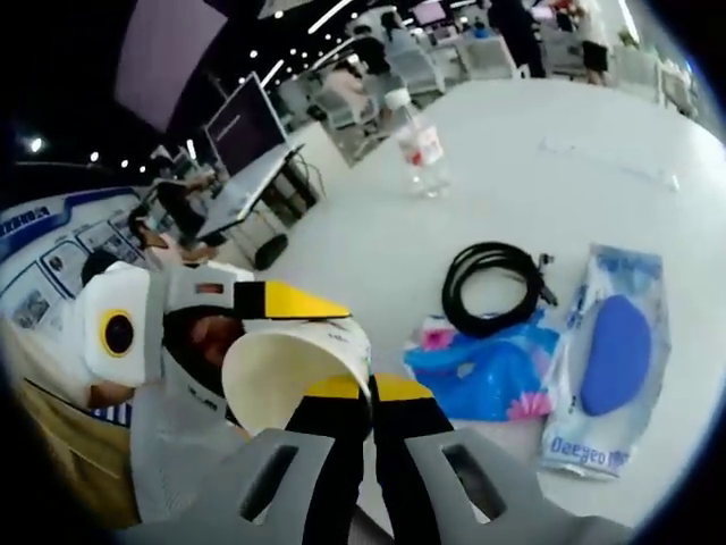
What distance is the white table near [374, 227] from the camera at? Reply in plain English. Its depth is about 38.9 centimeters.
Compute the depth of the cup near [297, 375] in camera coordinates. Reply in plain English. The camera is 10.8 centimeters from the cup near [297, 375].
what is distance of the point at [394, 158] to the camera
Reply in plain English. I'd say 52.4 centimeters.
Need the farther of the point at [483, 93] and the point at [435, 193] from the camera. Reply in plain English. Looks like the point at [483, 93].
Give me the direct distance from the cup near [297, 375] to the white table near [374, 227]. Reply in plain English. I get 30.8 centimeters.
Depth estimate for the point at [373, 215], please. Reply in plain English. 41.3 centimeters.
